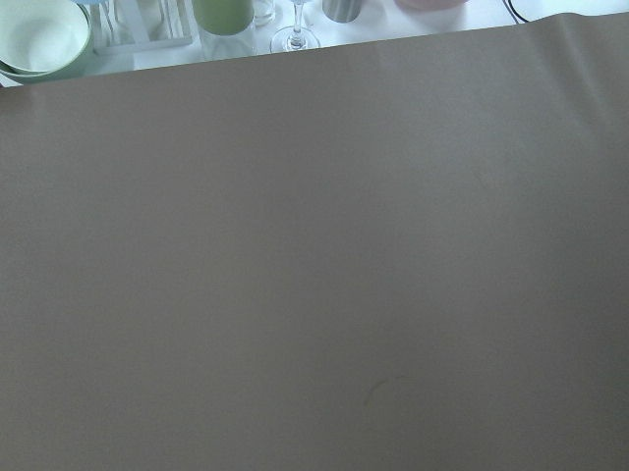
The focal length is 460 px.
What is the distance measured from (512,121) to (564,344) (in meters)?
0.250

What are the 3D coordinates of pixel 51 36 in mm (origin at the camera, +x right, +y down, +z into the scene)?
(-334, -256, 576)

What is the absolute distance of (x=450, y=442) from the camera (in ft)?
1.338

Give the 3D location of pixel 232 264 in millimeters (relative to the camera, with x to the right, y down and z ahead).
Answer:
(-80, 25, 443)

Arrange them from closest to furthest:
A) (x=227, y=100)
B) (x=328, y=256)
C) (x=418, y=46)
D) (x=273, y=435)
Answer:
(x=273, y=435)
(x=328, y=256)
(x=227, y=100)
(x=418, y=46)

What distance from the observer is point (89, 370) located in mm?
403

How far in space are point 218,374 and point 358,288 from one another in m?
0.152

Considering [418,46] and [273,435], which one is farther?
[418,46]

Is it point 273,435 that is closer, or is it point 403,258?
point 273,435

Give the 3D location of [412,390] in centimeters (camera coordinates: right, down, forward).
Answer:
(8.9, 14.0, 42.0)

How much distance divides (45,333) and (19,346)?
24 mm

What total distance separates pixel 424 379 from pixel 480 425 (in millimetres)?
63

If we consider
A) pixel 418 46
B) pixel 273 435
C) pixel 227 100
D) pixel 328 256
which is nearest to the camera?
pixel 273 435

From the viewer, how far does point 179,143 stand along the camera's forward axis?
0.479 meters

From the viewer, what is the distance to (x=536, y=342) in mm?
442

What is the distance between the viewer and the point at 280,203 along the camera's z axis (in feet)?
1.530

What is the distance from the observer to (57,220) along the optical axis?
44.3cm

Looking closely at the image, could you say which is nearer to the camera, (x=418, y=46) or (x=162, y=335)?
(x=162, y=335)

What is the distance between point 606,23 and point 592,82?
0.331ft

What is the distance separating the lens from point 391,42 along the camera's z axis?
0.540 meters

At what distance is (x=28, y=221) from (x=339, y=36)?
0.467m

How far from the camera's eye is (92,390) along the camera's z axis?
0.398 meters

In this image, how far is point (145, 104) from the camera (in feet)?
1.608
